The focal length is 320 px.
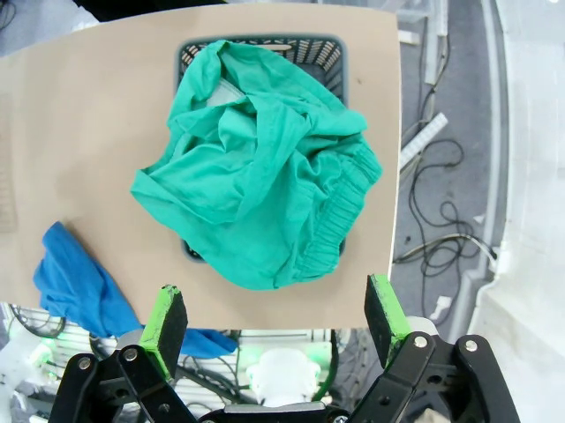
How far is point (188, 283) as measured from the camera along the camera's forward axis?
57.0 centimetres

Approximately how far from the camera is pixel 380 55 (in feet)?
1.574

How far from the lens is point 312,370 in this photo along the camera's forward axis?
0.713 m

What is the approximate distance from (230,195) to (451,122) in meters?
1.467

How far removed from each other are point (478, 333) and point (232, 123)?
1749mm

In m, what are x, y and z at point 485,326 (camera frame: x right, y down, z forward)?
(1.059, 0.557, 1.376)

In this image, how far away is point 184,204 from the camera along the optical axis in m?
0.333

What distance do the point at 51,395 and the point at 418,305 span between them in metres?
1.738

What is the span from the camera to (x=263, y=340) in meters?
0.754

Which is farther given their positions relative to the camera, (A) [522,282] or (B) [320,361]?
(A) [522,282]

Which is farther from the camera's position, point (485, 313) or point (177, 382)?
point (485, 313)

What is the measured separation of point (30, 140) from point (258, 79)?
49.0cm

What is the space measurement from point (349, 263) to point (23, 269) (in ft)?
2.342

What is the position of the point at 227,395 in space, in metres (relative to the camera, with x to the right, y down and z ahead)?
(-0.145, 0.464, 0.756)

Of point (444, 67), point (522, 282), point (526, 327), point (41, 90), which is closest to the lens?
point (41, 90)

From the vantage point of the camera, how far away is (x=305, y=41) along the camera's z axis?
379 mm

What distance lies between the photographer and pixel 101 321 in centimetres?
53.8

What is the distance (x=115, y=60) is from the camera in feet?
1.544

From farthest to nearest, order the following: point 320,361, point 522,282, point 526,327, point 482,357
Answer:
point 522,282
point 526,327
point 320,361
point 482,357

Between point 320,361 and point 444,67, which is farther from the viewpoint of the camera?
point 444,67

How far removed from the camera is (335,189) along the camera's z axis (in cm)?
34.0

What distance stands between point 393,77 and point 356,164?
245 mm

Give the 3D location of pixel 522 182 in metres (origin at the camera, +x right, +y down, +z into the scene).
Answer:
(1.166, -0.179, 1.251)
